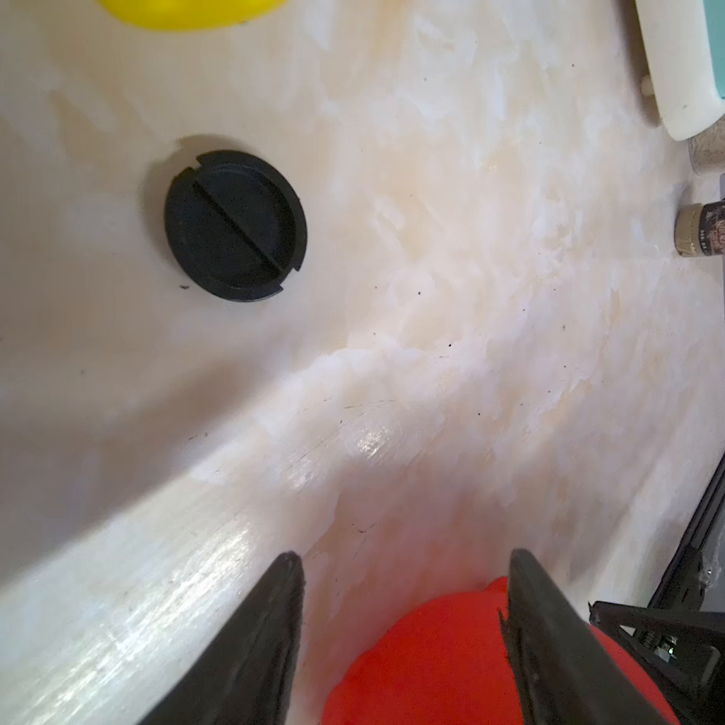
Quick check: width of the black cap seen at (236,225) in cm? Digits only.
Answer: 3.7
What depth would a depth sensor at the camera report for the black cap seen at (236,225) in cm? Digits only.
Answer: 11.1
